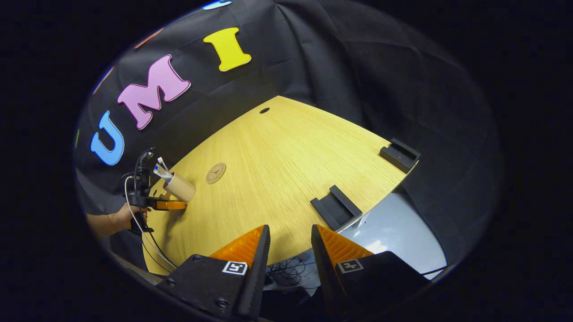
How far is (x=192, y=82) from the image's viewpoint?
42.9cm

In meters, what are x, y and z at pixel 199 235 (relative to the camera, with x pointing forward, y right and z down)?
(0.270, -0.217, 0.199)

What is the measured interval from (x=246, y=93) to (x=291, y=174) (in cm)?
57.1

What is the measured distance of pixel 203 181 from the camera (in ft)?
1.378

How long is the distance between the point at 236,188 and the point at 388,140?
0.658 metres

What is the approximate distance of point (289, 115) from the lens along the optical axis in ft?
1.594

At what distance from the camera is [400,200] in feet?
2.370

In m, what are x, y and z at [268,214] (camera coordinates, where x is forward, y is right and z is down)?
(0.251, -0.034, 0.105)

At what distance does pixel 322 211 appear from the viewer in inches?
8.13

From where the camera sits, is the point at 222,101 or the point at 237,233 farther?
the point at 222,101

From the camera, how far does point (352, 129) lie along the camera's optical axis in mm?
319

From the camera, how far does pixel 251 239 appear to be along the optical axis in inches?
4.38

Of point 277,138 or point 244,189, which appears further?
point 277,138

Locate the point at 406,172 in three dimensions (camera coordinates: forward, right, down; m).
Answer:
(0.188, 0.209, 0.015)

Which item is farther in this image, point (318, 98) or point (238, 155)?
point (318, 98)

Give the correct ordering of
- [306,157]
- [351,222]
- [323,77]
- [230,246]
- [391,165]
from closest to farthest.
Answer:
[230,246] → [351,222] → [391,165] → [306,157] → [323,77]

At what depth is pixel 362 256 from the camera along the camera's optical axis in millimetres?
72

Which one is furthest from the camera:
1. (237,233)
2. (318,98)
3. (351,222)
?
(318,98)

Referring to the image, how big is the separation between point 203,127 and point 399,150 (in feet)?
2.583

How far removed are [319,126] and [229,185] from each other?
11.87 inches

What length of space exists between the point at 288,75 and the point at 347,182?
0.705 meters

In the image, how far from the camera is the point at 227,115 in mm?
651

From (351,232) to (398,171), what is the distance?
742 millimetres
